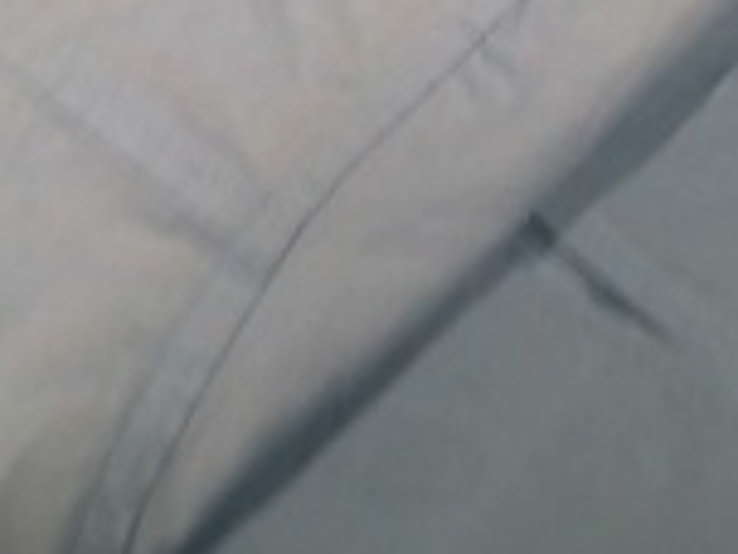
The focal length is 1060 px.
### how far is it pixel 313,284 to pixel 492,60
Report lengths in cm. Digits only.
4.5

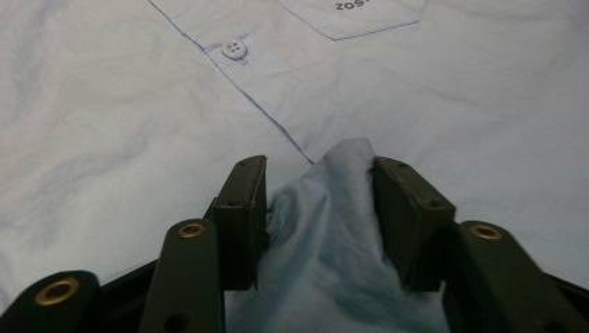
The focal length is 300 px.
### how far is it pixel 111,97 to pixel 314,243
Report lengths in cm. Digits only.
11.0

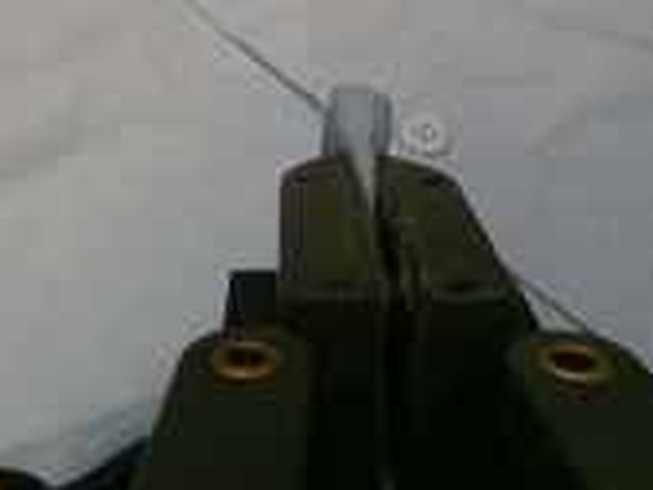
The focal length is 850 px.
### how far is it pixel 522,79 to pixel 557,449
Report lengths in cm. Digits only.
15.2

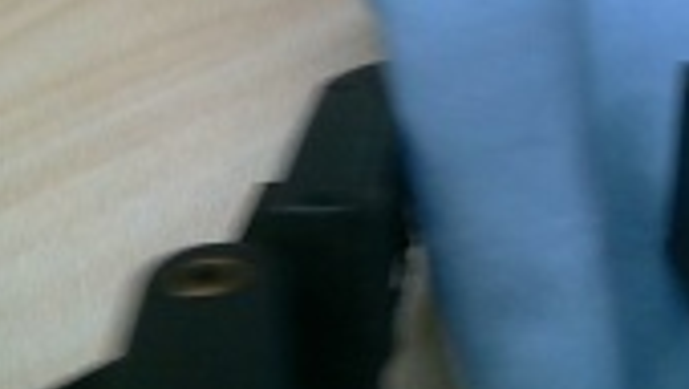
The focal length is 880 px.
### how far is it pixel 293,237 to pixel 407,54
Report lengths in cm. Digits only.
3.2

